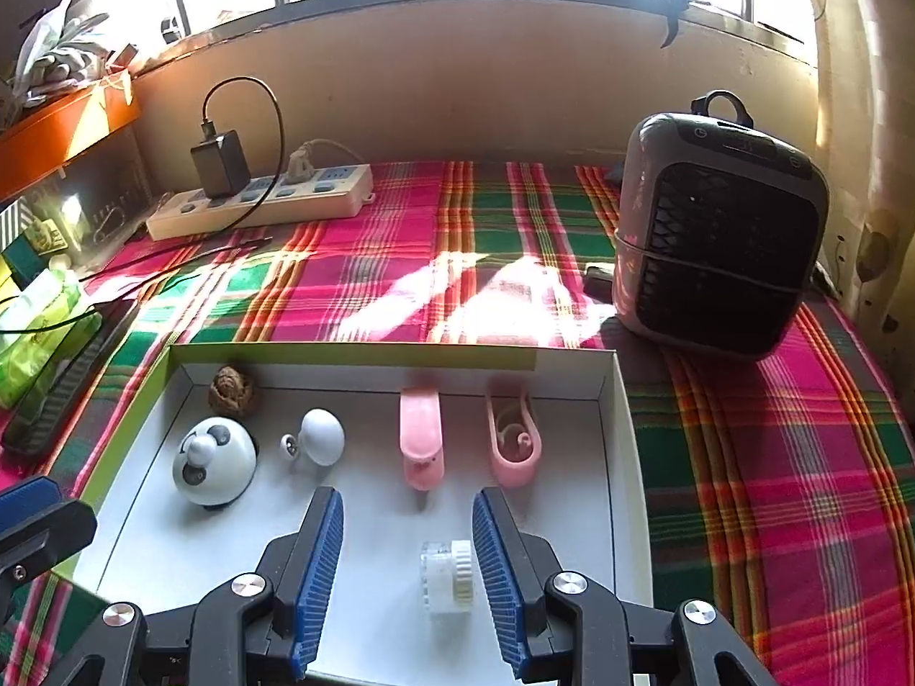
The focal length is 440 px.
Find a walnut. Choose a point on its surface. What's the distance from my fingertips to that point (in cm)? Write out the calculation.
Where the fingertips would meet: at (407, 510), depth ≈ 12.9 cm
Walnut: at (232, 388), depth ≈ 21.3 cm
Ahead = object depth − fingertip depth = 21.3 − 12.9 = 8.4 cm
Right of the fingertips ≈ -8.7 cm
Down from the fingertips ≈ -3.6 cm
Distance = √(ahead² + right² + down²) = √(8.4² + (-8.7)² + (-3.6)²) = 12.6 cm
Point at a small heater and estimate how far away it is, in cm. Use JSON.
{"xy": [720, 209], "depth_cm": 15.5}
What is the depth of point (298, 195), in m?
0.373
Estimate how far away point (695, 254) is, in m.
0.176
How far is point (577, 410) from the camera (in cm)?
20.7
